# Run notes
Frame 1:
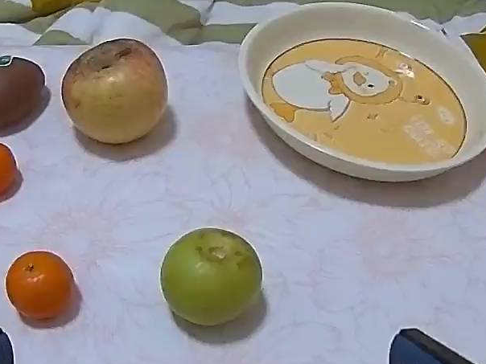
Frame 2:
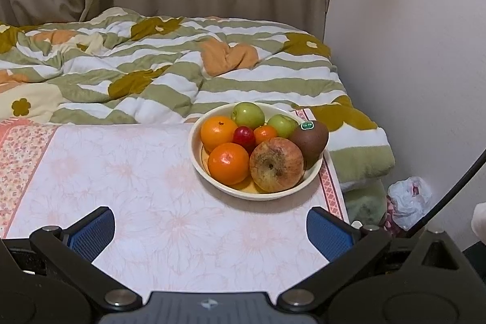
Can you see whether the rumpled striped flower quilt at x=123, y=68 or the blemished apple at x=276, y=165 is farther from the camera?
The rumpled striped flower quilt.
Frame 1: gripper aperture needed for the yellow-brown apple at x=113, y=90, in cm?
6.9 cm.
